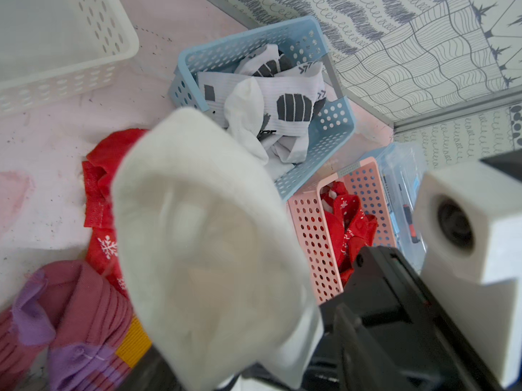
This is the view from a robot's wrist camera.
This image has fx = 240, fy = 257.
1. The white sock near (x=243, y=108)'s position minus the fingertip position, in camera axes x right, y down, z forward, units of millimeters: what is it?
(-27, -146, 229)
